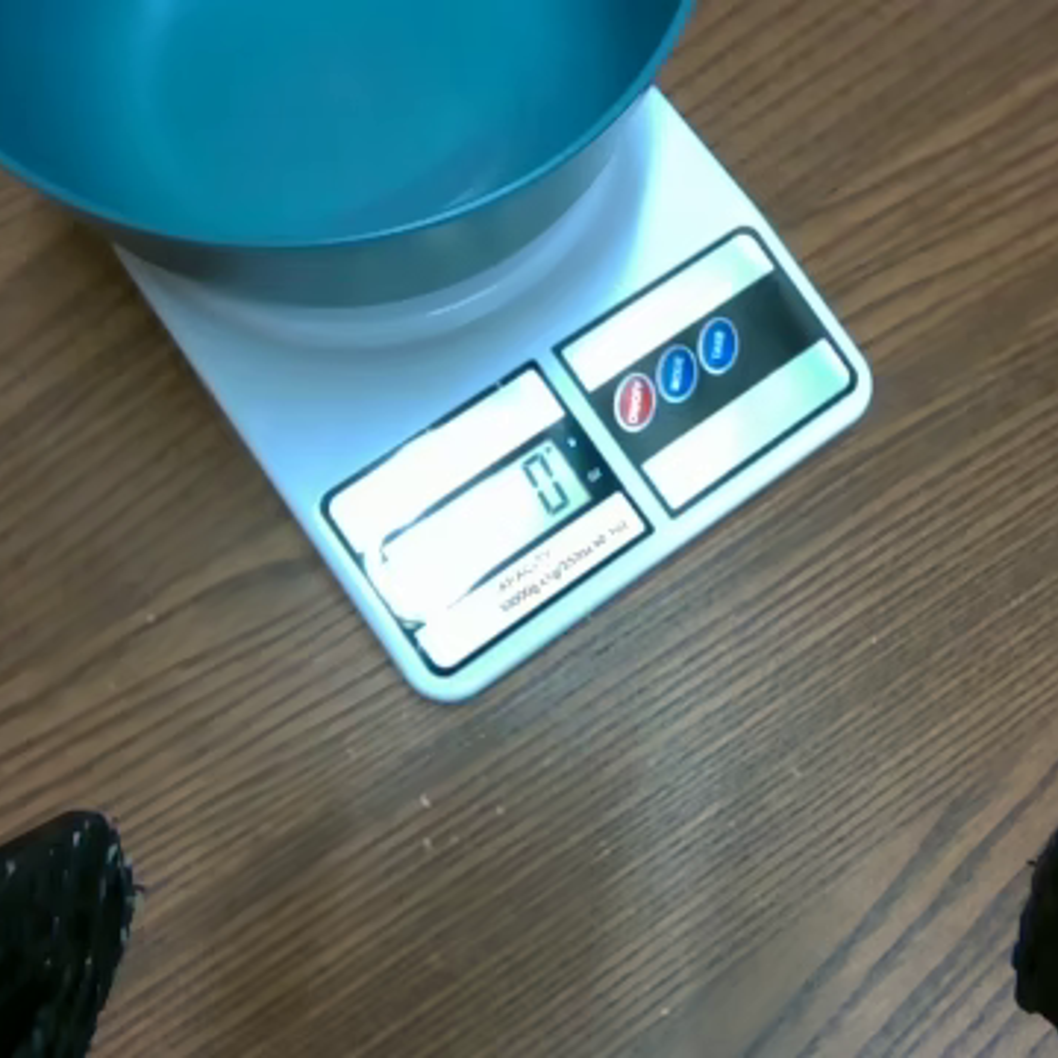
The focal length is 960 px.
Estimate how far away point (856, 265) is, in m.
0.291
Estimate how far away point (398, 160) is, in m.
0.244
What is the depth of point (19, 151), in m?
0.190
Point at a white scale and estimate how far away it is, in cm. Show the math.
Position in the image: (509, 427)
Edges: (277, 489), (731, 180)
Apparent size = sqrt((731 - 277)**2 + (489 - 180)**2) = 549 px
True size ~ 15.1 cm
Depth = focal length * true size / apparent size = 960 * 15.1 / 549 = 26.4 cm
